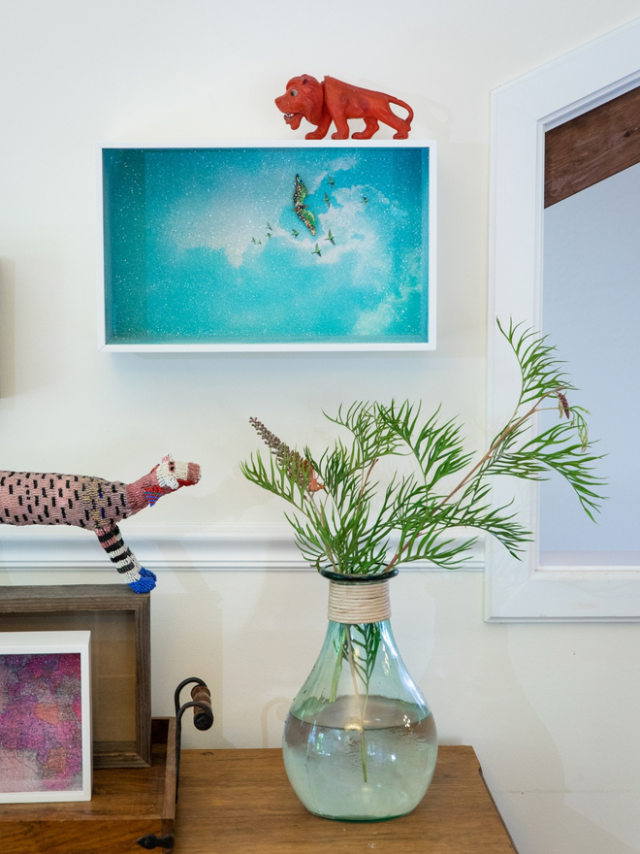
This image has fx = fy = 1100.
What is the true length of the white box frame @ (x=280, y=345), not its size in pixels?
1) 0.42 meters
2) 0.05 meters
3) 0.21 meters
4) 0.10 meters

1) 0.42 meters

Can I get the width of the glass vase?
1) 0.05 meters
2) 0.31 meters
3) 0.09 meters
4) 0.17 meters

4) 0.17 meters

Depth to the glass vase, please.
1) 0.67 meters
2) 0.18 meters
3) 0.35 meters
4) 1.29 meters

4) 1.29 meters

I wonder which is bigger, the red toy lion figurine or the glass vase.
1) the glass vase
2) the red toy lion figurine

1) the glass vase

